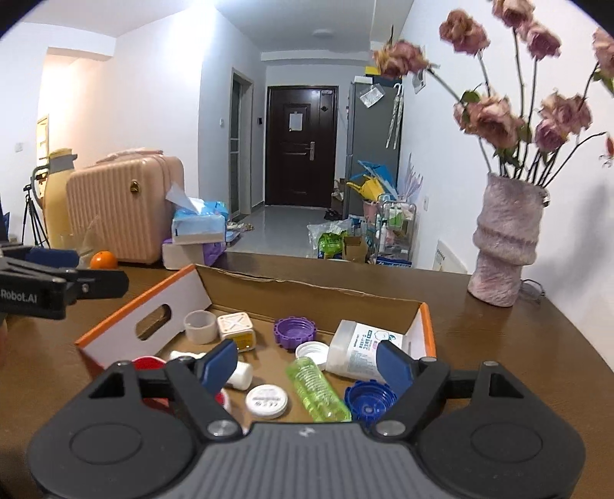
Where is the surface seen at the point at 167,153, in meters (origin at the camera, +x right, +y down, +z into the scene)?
(-1.435, -1.256, 2.454)

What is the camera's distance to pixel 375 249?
212.0 cm

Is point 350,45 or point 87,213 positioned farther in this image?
point 350,45

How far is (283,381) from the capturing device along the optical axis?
0.973 ft

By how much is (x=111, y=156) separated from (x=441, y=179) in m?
1.542

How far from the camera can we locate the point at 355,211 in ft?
9.914

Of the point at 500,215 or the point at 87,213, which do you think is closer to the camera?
the point at 500,215

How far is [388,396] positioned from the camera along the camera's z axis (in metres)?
0.264

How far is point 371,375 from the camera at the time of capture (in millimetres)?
278

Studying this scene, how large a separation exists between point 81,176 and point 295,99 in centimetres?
448.6

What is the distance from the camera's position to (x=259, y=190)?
4.562 m

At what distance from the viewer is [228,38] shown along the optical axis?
2.407 m

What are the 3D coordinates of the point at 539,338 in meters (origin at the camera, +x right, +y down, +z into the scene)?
(0.395, 0.104, 0.361)

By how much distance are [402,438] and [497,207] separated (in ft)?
1.618

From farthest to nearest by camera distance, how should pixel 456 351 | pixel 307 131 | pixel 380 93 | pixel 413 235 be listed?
pixel 307 131, pixel 380 93, pixel 413 235, pixel 456 351

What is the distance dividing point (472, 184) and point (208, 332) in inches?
46.11

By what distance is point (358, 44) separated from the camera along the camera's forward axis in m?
3.026

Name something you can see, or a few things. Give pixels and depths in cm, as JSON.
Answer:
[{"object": "white jar", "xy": [365, 349], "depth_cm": 28.4}, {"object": "green bottle", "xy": [317, 388], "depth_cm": 25.3}, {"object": "purple cap", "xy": [294, 332], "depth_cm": 35.4}, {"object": "cream plug adapter", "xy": [236, 328], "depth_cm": 32.6}, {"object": "blue cap", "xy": [368, 399], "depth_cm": 26.2}, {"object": "tape roll", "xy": [200, 326], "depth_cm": 36.0}]
